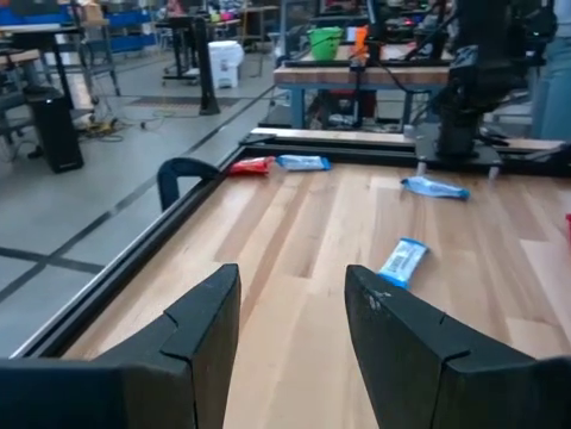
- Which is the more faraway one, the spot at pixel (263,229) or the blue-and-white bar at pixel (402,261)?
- the spot at pixel (263,229)
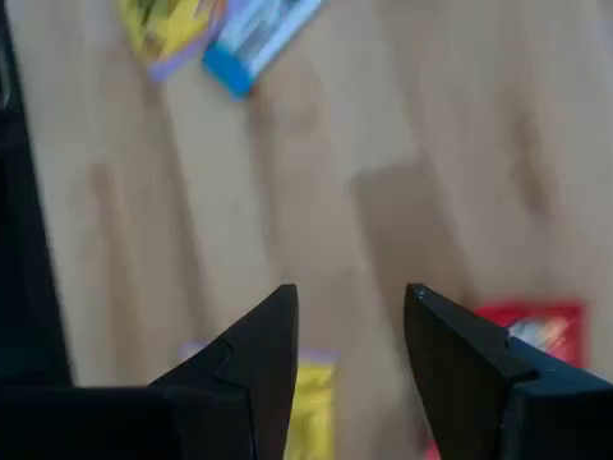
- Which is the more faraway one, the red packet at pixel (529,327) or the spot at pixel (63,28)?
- the spot at pixel (63,28)
